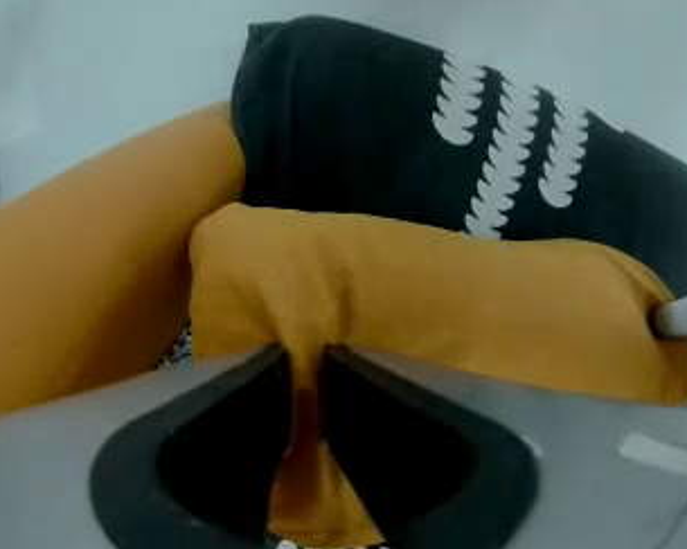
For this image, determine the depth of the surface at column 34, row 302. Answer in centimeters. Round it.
Looks like 12 cm.
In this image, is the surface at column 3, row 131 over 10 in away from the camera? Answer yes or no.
Yes
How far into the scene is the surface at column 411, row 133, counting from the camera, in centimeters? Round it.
It's roughly 31 cm from the lens.
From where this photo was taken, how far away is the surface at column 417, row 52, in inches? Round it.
Roughly 11 in from the viewpoint.
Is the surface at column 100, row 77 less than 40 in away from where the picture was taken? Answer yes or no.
Yes
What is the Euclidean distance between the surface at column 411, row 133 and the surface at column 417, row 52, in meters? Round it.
Around 0.09 m, point to point.
